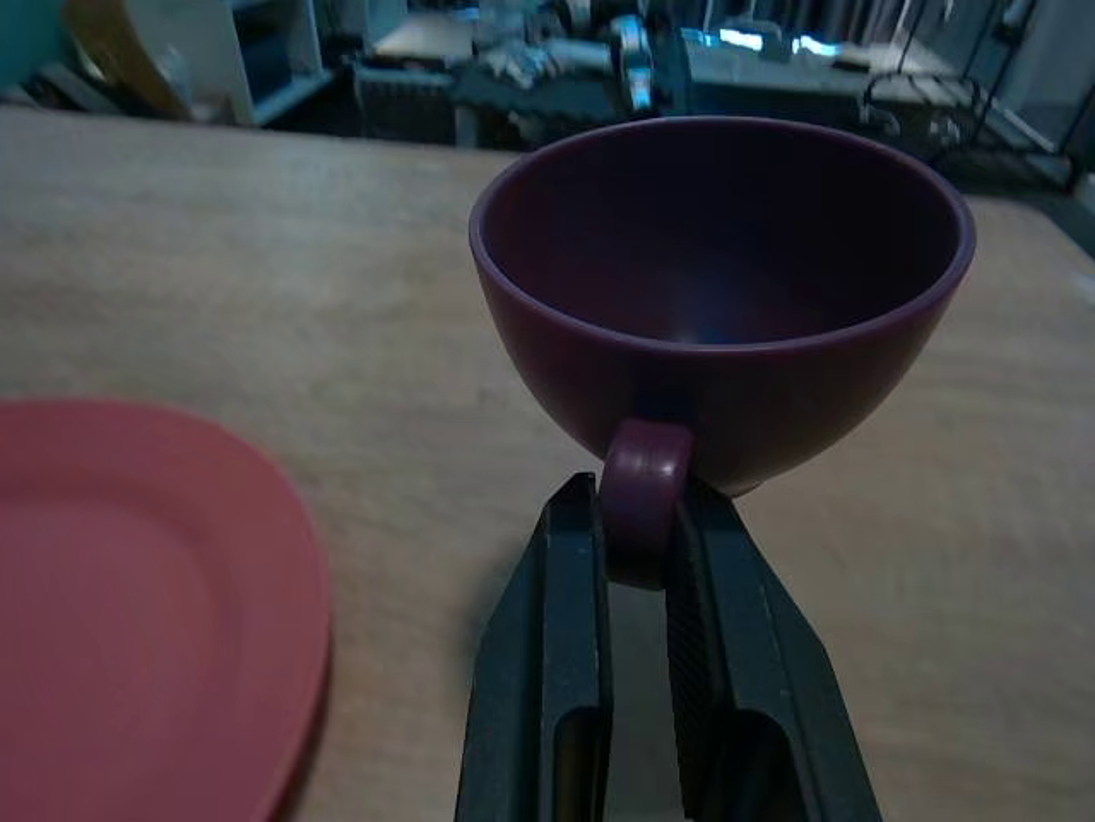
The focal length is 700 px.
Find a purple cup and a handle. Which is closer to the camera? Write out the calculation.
Purple cup: pixel (712, 290), depth ≈ 16.9 cm
Handle: pixel (647, 458), depth ≈ 9.4 cm
Comparison: 9.4 < 16.9
Answer: handle
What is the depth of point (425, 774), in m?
0.162
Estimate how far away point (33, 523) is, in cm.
20.4
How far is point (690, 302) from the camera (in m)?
0.171
